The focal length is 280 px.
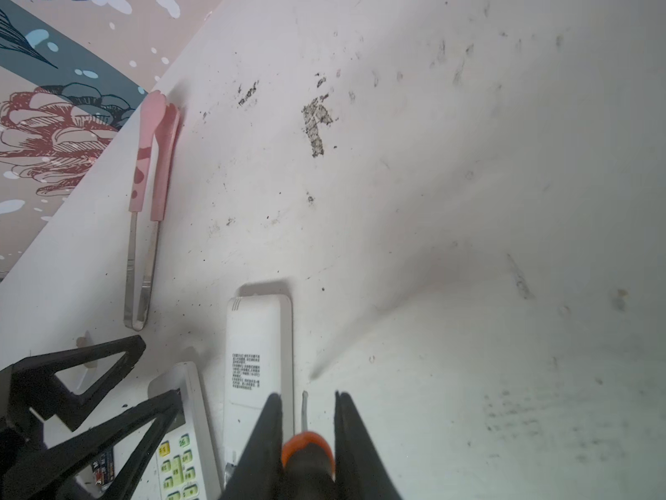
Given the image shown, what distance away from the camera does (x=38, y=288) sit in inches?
17.63

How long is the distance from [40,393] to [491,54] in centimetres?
36.7

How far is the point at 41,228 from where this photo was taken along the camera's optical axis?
535 millimetres

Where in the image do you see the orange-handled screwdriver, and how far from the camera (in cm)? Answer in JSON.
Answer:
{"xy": [307, 451], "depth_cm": 6.8}

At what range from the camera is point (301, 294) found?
0.196m

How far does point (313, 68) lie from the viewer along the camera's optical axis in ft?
0.724

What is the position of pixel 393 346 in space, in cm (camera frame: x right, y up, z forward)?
(3.3, -5.1, 16.2)

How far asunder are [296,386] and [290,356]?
1.9 centimetres

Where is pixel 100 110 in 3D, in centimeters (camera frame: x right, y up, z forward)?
(-34.9, 19.6, 38.9)

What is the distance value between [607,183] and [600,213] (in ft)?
0.041

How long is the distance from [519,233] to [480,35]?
0.359 ft

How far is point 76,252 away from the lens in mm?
391

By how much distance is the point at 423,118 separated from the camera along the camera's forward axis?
0.568 ft

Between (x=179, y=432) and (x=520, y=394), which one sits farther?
(x=179, y=432)

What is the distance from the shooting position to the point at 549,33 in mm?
149

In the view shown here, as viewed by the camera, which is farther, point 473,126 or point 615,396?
point 473,126

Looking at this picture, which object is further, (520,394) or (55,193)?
(55,193)

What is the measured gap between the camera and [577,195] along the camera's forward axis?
135 mm
